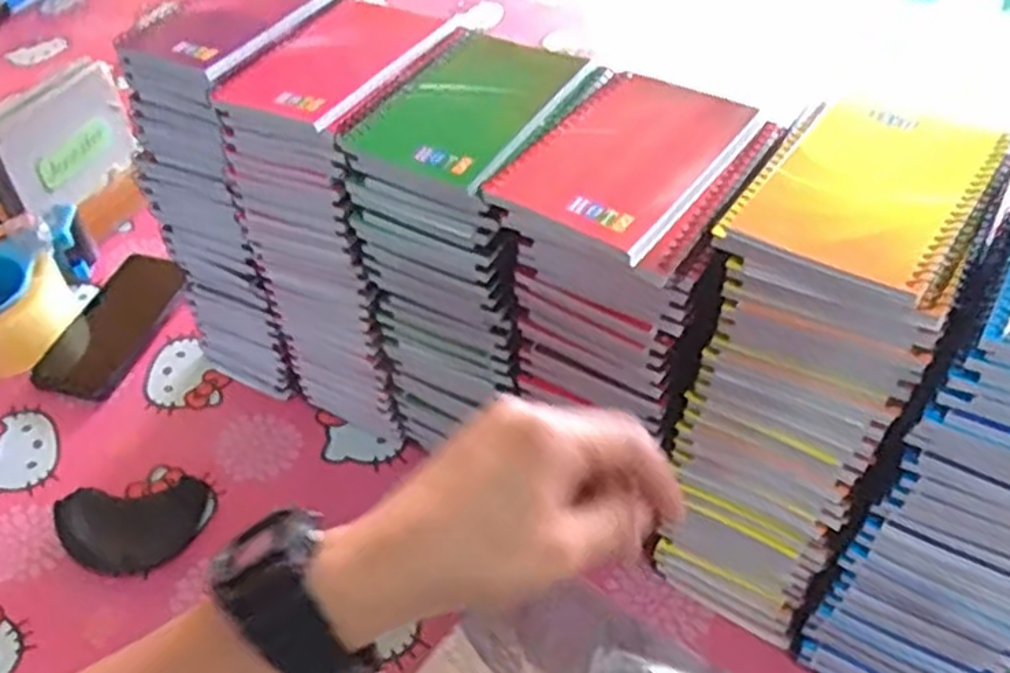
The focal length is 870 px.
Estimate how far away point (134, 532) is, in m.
0.601
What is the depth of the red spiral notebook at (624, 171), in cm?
42.8
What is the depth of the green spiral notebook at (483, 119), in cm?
47.6
